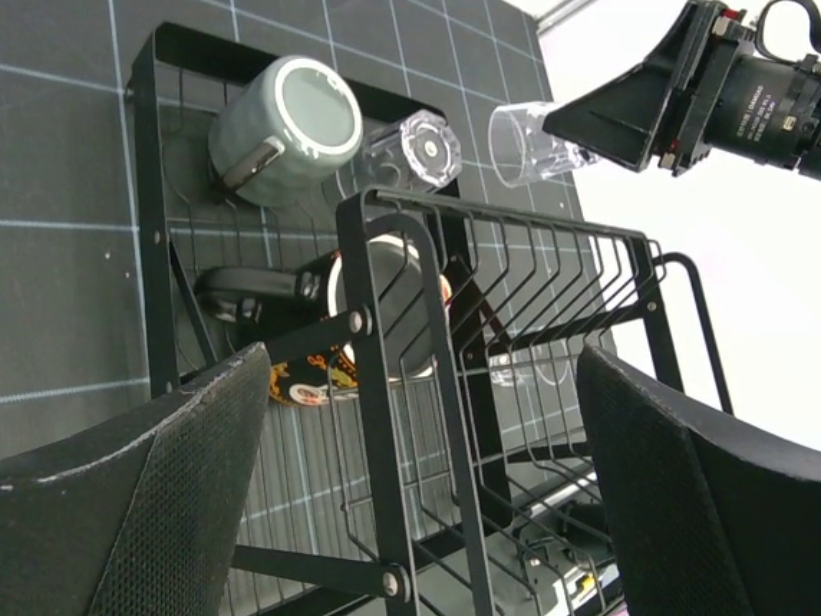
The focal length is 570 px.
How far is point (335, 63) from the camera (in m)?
0.581
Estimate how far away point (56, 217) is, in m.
0.364
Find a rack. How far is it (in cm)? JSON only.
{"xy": [431, 500], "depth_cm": 52.6}
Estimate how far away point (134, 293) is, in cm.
38.6
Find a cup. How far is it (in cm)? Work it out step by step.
Pixel: (527, 155)
Edges: (525, 104), (548, 176)
Size in the image = √((548 - 525)² + (176 - 104)²) = 76 px
Physical size ≈ 5.5 cm
Distance = focal length · physical size / size in the image = 570 · 5.5 / 76 = 41.2 cm
